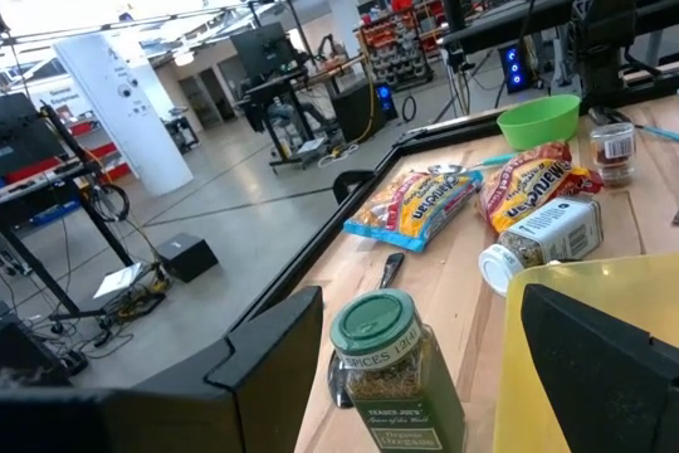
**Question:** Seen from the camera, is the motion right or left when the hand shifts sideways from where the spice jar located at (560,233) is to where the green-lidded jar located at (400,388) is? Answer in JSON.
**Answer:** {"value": "left"}

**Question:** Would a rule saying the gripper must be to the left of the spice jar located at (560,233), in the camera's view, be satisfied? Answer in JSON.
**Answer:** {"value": "yes"}

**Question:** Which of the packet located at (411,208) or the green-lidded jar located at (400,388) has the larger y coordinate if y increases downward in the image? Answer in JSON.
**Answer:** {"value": "the green-lidded jar"}

